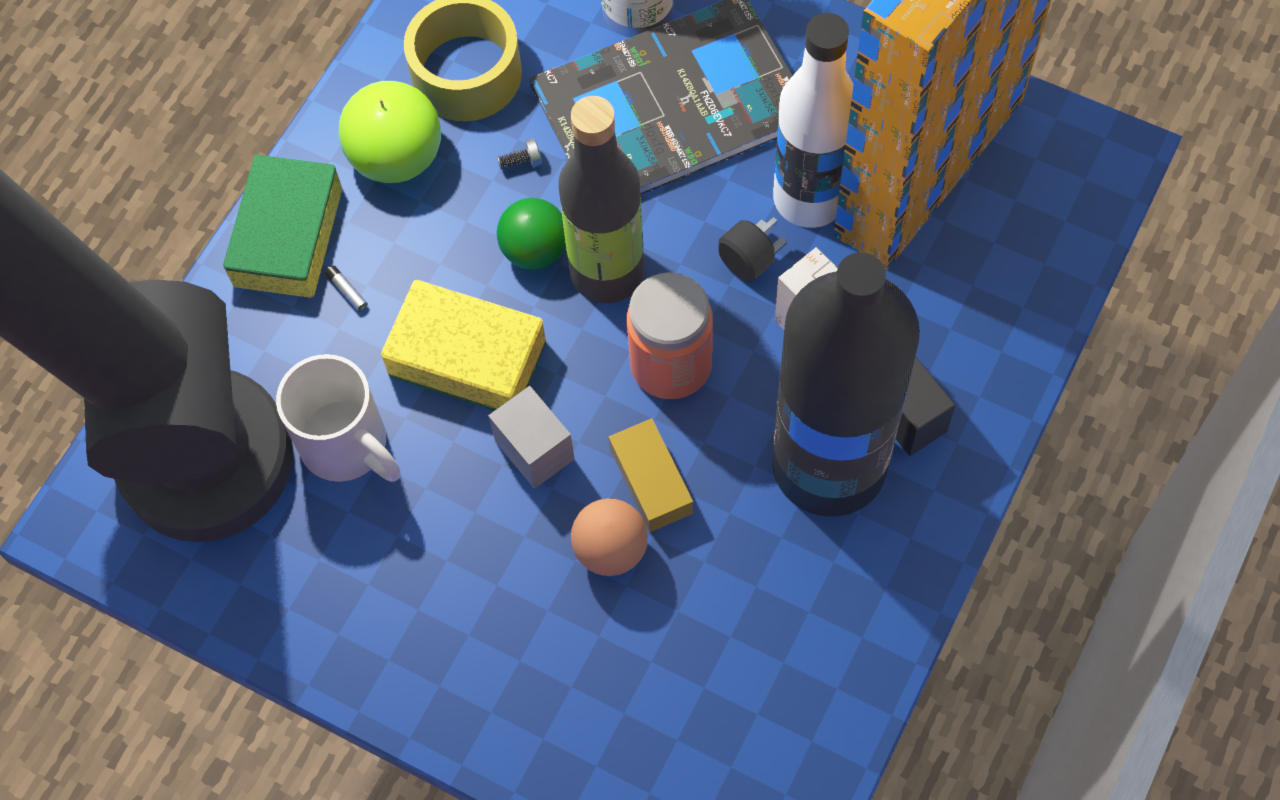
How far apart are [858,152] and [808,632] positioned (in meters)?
0.355

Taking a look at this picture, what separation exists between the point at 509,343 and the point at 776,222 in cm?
23.4

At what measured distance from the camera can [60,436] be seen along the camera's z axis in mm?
2407

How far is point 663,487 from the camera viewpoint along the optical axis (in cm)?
142.6

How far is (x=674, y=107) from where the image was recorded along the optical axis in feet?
5.166

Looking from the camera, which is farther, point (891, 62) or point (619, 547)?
point (619, 547)

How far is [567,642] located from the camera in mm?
1407

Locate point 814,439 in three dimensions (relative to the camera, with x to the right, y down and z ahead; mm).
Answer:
(120, 27, 1315)

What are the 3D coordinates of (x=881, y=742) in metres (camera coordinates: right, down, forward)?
(0.173, 0.246, 1.370)

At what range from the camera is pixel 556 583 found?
4.676 ft

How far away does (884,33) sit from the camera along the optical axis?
4.134 feet

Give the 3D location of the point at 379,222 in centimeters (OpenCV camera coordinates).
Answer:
(-21.2, -14.4, 155.4)

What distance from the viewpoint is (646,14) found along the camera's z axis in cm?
159.0

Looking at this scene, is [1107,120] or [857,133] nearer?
[857,133]

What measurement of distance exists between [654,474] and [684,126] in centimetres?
31.3

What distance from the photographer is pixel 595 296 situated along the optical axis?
151.0cm

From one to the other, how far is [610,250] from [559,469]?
0.563ft

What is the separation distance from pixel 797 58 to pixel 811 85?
9.14 inches

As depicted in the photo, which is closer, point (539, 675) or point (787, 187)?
point (539, 675)

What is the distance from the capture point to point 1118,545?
230.9 centimetres

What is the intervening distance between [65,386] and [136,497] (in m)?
1.075

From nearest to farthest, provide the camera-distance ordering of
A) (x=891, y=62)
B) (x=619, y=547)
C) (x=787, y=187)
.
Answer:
(x=891, y=62) → (x=619, y=547) → (x=787, y=187)

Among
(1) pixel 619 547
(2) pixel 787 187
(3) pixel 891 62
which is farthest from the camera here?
(2) pixel 787 187
